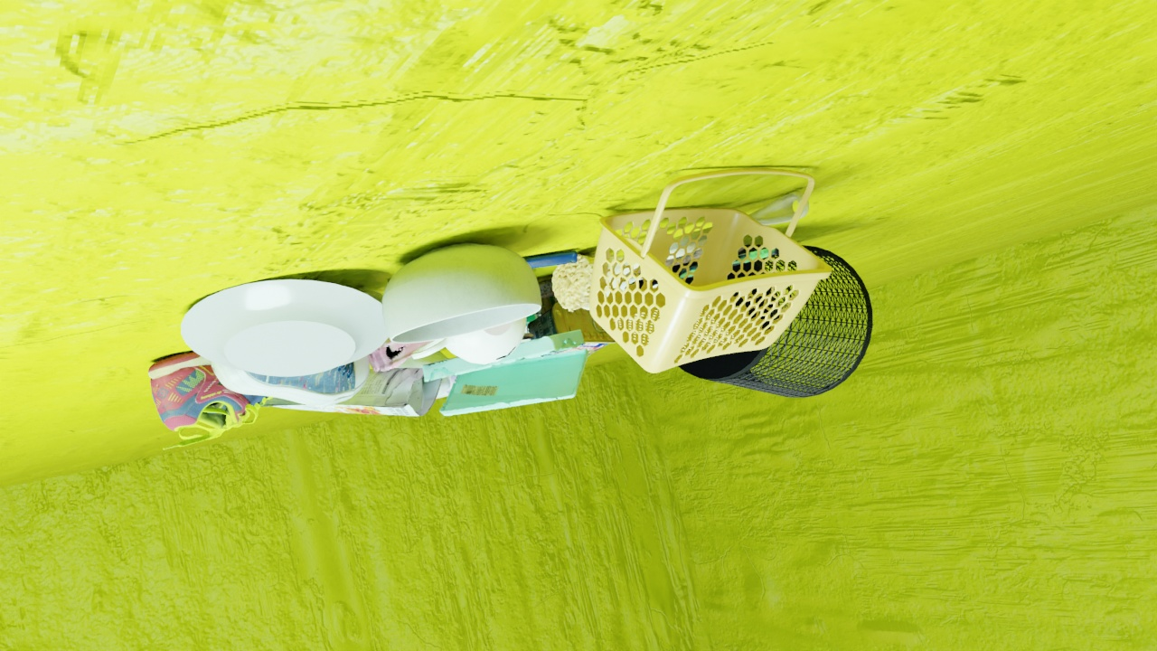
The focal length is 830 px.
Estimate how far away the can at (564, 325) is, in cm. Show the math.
Opposite edges: (532, 321), (613, 342)
Actual size across the line of sight ≈ 10.0 cm
Size in the image = √((613 − 532)² + (342 − 321)²) = 84 px
Depth = focal length × actual size / size in the image = 830 × 10.0 / 84 = 98.8 cm
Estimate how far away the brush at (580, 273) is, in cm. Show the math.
Opposite edges: (554, 297), (798, 192)
Actual size across the line of sight ≈ 26.8 cm
Size in the image = √((798 − 554)² + (297 − 192)²) = 266 px
Depth = focal length × actual size / size in the image = 830 × 26.8 / 266 = 83.6 cm
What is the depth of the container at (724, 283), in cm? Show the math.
Opposite edges: (591, 271), (831, 271)
Actual size across the line of sight ≈ 20.6 cm
Size in the image = 831 − 591 = 240 px
Depth = focal length × actual size / size in the image = 830 × 20.6 / 240 = 71.2 cm
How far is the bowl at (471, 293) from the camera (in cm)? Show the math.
Opposite edges: (382, 308), (534, 272)
Actual size across the line of sight ≈ 13.2 cm
Size in the image = √((534 − 382)² + (308 − 272)²) = 156 px
Depth = focal length × actual size / size in the image = 830 × 13.2 / 156 = 70.2 cm
